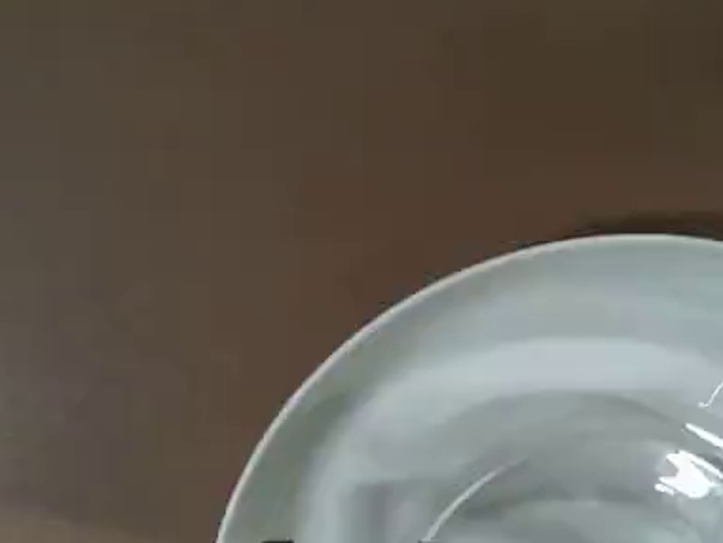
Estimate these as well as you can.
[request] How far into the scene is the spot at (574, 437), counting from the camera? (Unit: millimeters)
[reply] 162 millimeters.
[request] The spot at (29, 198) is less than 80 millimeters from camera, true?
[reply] Nope
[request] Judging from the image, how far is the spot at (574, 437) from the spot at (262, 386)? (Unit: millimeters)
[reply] About 73 millimeters, straight-line.
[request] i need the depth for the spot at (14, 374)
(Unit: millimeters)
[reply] The spot at (14, 374) sits about 178 millimeters away.
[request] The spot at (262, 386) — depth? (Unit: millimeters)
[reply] It's roughly 174 millimeters from the lens.
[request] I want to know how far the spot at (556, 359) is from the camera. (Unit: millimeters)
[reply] Estimated at 161 millimeters.
